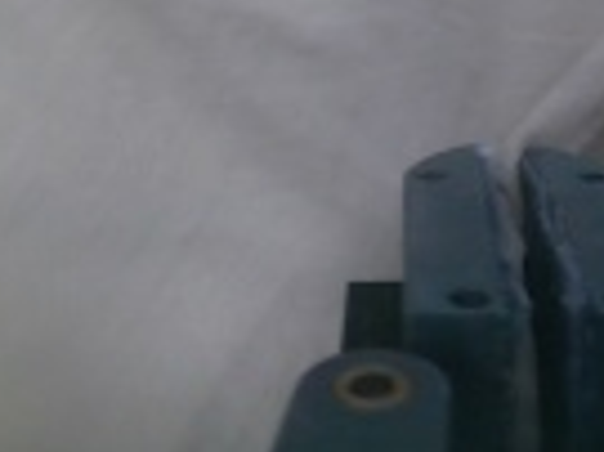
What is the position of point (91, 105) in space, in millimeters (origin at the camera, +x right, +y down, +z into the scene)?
(-24, -14, 114)

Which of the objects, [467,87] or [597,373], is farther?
[467,87]

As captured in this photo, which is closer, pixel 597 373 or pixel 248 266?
pixel 597 373

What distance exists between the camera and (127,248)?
4.04 inches

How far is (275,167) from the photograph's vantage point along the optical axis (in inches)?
4.23

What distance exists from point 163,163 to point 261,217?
1.3 centimetres

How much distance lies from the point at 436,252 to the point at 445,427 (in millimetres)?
21

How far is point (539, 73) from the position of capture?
109mm

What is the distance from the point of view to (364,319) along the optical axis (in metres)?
0.084

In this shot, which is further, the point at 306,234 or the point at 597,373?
the point at 306,234

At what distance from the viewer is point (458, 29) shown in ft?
0.375

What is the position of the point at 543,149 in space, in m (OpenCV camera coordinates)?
(0.025, -0.008, 0.097)

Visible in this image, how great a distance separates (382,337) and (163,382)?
0.026 metres

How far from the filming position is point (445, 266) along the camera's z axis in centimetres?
8.0

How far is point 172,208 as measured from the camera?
0.345 feet

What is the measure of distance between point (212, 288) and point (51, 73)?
0.036m

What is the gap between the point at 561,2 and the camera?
11.2cm

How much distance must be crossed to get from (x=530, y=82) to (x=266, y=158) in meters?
0.031

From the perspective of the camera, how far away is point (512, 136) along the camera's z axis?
10.6cm

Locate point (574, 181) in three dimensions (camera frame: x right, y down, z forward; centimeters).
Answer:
(2.6, -0.4, 9.0)

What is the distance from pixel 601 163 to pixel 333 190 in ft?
0.095
